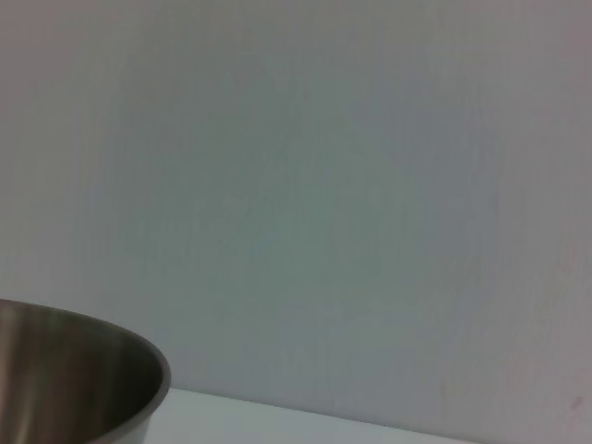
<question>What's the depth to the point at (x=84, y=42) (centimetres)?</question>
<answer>47.6 centimetres</answer>
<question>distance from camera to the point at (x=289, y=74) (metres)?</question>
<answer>0.453 metres</answer>
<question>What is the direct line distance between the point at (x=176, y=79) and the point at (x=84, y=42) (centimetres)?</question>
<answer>7.2 centimetres</answer>
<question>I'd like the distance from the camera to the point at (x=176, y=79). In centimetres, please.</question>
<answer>46.8 centimetres</answer>
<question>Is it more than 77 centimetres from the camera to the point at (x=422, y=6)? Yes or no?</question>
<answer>No</answer>
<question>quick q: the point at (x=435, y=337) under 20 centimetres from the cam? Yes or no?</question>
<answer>No</answer>
